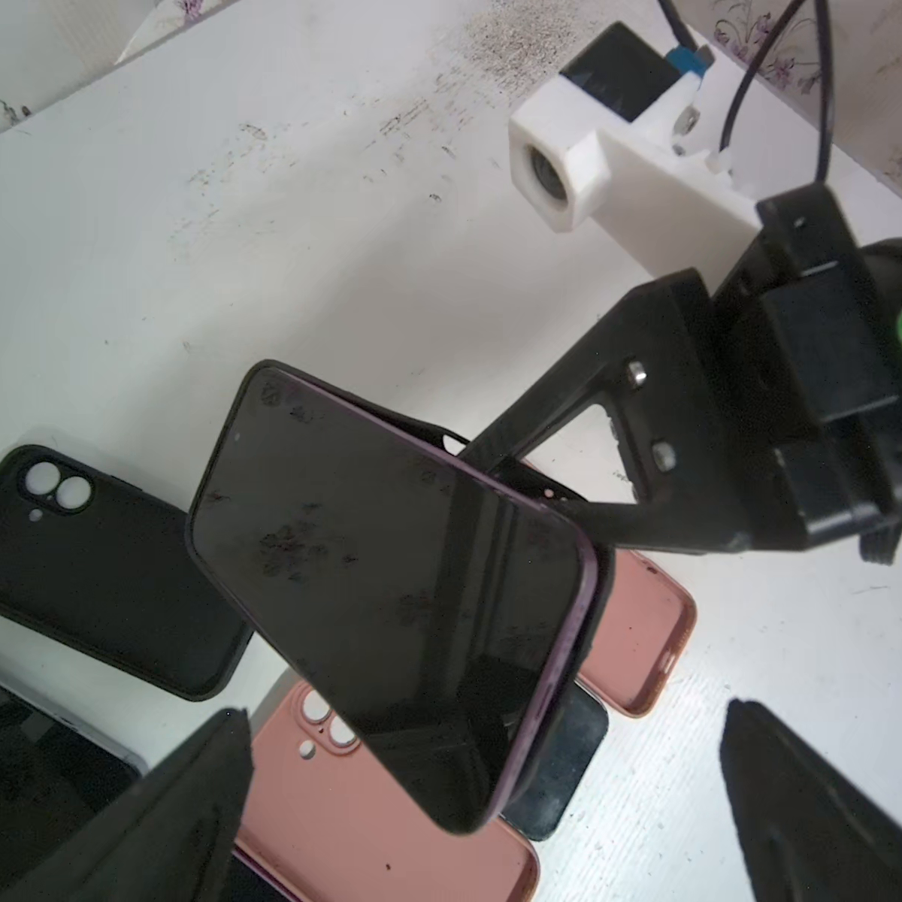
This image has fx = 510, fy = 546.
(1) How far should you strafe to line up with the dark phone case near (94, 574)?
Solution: 8.1 inches to the left
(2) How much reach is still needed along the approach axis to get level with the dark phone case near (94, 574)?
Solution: approx. 5.6 inches
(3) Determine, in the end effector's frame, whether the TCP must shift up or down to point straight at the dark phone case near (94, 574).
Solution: down
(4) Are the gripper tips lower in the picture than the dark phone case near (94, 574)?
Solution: yes
